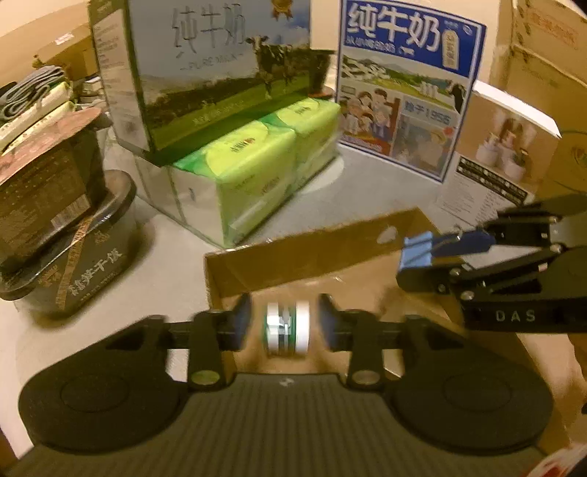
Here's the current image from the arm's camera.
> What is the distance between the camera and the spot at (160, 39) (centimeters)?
About 17.2 cm
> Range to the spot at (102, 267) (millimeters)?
About 237 mm
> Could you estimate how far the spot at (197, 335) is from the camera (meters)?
About 0.082 m
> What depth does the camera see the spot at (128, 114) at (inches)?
About 8.6 in
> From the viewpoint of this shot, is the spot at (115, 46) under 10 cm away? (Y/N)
N
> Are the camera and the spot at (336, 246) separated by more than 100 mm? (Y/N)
Y
